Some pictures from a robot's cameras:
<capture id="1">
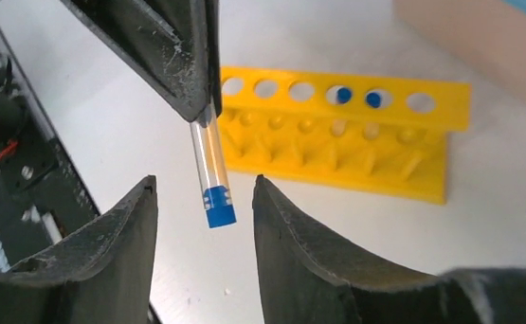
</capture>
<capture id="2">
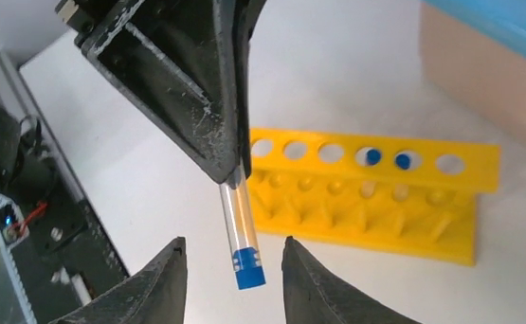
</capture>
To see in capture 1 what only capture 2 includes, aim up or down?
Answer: Up.
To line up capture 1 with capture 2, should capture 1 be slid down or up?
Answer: Down.
